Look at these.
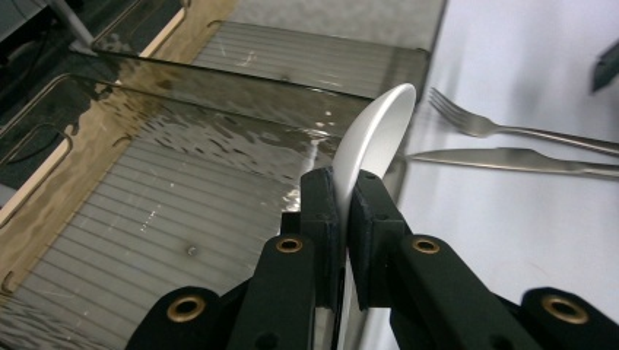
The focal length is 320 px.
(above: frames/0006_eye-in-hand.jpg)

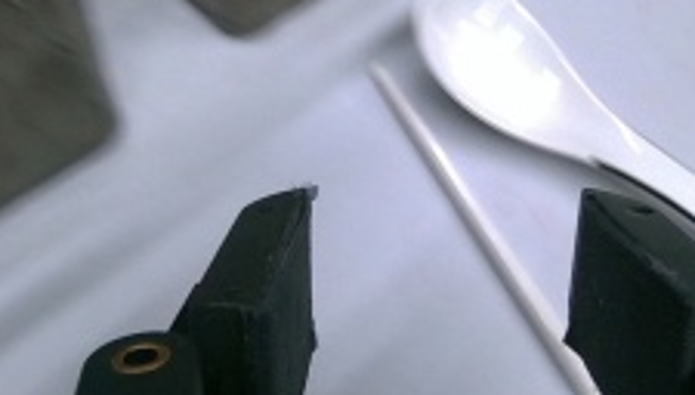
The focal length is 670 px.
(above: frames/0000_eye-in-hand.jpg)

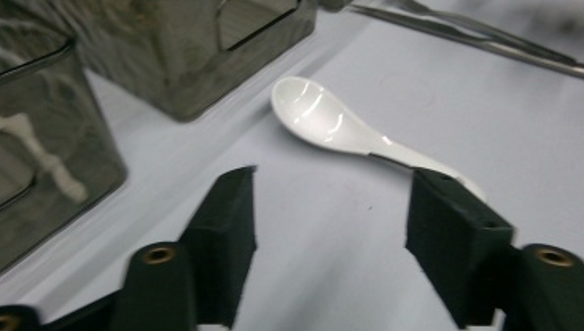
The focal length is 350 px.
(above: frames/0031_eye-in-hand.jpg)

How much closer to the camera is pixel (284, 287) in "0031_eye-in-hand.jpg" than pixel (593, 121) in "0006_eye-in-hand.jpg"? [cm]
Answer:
10.2 cm
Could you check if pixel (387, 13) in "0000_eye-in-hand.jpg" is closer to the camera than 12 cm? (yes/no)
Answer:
no
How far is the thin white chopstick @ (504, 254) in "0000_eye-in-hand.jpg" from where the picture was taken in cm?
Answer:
17.5 cm
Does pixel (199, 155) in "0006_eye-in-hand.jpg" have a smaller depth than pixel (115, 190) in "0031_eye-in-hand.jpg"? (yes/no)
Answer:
no
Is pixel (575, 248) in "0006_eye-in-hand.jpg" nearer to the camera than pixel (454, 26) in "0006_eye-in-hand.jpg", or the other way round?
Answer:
pixel (575, 248) in "0006_eye-in-hand.jpg"
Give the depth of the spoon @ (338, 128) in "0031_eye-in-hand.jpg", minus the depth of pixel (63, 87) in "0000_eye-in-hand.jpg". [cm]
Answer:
4.8 cm
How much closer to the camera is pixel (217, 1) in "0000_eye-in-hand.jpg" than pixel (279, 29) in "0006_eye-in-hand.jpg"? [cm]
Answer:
16.1 cm
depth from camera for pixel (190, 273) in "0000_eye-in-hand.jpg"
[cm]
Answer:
16.7 cm
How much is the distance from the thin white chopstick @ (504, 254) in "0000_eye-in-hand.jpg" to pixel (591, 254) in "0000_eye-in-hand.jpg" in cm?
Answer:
8.3 cm
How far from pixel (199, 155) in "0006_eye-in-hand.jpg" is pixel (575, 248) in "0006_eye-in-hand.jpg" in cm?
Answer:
28.8 cm
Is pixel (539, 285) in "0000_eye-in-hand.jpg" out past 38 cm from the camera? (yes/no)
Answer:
no
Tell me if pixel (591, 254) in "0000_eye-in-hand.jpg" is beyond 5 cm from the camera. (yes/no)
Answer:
yes
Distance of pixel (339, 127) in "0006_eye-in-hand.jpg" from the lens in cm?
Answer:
21.0 cm
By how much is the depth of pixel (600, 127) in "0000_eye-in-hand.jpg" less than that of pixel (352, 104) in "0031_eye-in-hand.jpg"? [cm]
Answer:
4.2 cm
